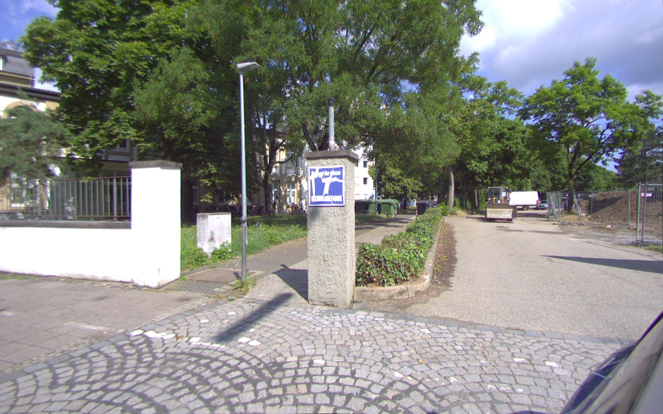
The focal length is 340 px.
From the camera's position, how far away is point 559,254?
8375 mm

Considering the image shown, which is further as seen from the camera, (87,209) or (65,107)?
(65,107)

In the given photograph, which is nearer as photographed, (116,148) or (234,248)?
(234,248)

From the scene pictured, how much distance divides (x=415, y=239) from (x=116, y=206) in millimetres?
5309

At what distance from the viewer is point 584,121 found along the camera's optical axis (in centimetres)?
2469

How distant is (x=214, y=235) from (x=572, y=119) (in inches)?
1099

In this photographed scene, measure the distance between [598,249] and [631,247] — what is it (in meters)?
1.48

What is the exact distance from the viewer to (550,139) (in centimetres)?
3088

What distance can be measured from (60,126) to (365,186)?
5242 centimetres

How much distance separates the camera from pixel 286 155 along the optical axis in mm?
33300

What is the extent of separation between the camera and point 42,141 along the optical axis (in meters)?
15.1

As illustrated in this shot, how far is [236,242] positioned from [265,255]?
4.78ft

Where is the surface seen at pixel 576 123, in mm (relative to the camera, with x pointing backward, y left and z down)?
(-24948, -18132, -5553)

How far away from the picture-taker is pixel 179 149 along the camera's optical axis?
51.1ft

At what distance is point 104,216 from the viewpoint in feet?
19.9

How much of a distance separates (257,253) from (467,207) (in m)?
31.3

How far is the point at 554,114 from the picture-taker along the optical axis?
1150 inches

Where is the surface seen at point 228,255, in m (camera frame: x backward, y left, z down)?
(-7.63, 2.19, 1.12)

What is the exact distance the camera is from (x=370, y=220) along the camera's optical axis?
63.7ft

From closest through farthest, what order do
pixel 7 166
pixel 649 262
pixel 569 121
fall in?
1. pixel 649 262
2. pixel 7 166
3. pixel 569 121

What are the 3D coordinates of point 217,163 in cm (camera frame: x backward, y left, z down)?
(-1499, 479, -167)

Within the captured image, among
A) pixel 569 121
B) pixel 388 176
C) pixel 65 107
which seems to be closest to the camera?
pixel 65 107

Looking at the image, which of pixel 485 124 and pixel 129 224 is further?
pixel 485 124
